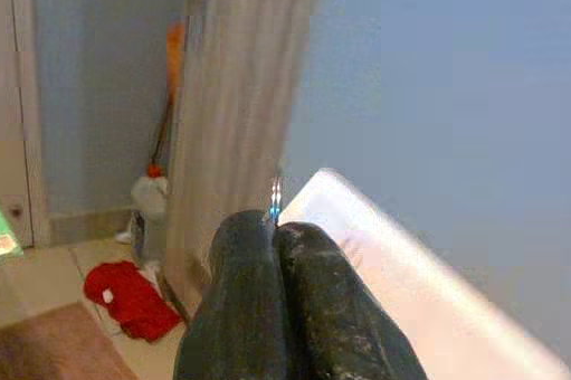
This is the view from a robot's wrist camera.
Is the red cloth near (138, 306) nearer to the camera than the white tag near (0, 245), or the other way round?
The white tag.
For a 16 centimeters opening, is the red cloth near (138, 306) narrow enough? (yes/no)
Yes.
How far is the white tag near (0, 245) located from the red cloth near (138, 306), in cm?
Around 66.4 centimeters.
